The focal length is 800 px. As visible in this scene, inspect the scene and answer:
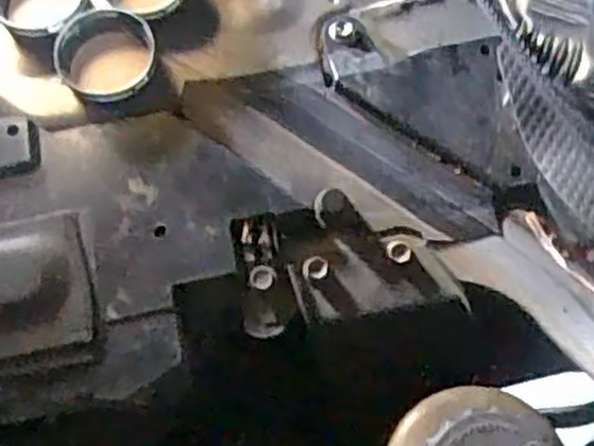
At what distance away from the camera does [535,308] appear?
0.383 meters

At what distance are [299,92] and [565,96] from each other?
136mm

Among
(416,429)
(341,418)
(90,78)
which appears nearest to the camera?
(416,429)

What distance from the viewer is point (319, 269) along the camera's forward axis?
1.267ft

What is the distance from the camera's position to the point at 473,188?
40.0 centimetres

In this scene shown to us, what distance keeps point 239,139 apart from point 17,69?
13.2 centimetres

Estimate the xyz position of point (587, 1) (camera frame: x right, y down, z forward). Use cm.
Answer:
(16.1, -12.2, 42.6)

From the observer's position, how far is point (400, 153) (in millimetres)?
406

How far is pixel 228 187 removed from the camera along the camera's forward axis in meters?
0.395

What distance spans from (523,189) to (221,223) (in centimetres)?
15.2

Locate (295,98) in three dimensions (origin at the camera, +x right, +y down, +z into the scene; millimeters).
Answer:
(0, -66, 415)

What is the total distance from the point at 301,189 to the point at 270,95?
57mm

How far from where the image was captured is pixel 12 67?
1.416 ft

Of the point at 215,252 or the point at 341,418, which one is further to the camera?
the point at 341,418

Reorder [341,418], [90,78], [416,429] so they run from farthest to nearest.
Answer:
[341,418] → [90,78] → [416,429]

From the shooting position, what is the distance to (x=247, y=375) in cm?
49.6

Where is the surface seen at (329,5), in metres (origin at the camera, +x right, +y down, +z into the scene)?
(0.019, -0.122, 0.438)

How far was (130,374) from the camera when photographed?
36.9 cm

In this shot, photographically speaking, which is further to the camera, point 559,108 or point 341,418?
point 341,418

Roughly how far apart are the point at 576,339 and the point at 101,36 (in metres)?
0.288

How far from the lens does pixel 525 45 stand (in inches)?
15.94

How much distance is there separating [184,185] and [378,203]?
97mm
